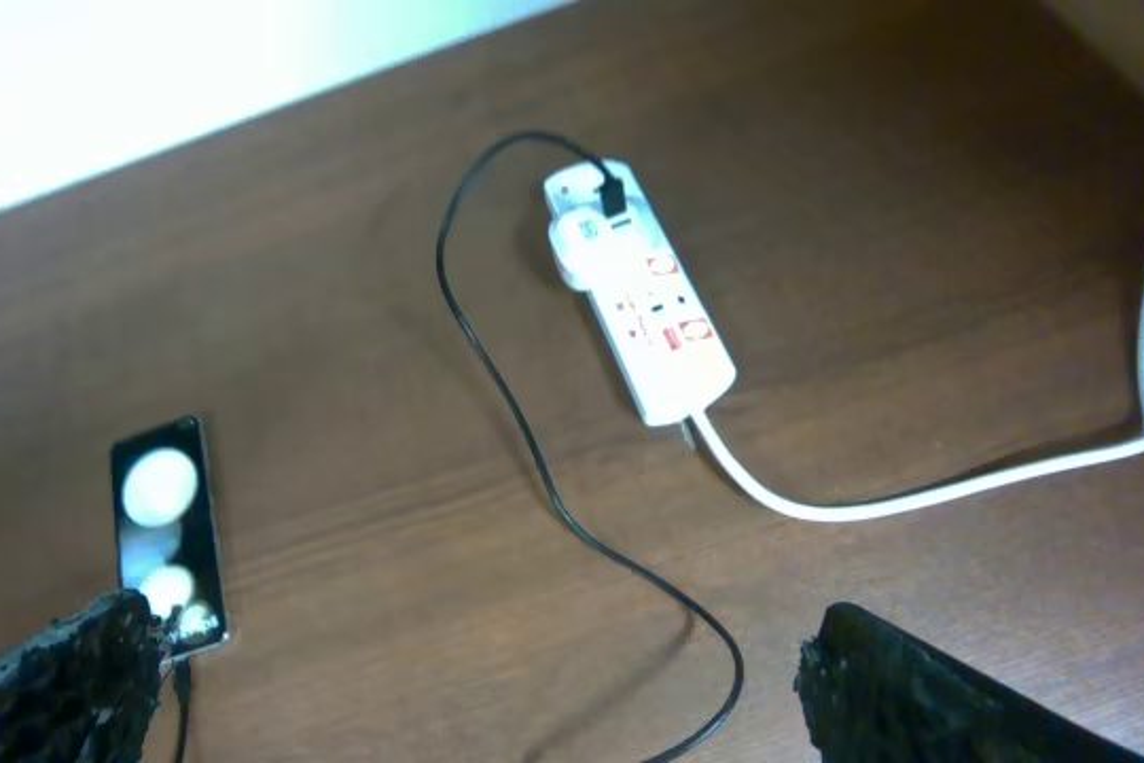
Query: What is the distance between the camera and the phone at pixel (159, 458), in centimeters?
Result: About 49.7 cm
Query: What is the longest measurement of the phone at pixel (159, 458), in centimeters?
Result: About 16.4 cm
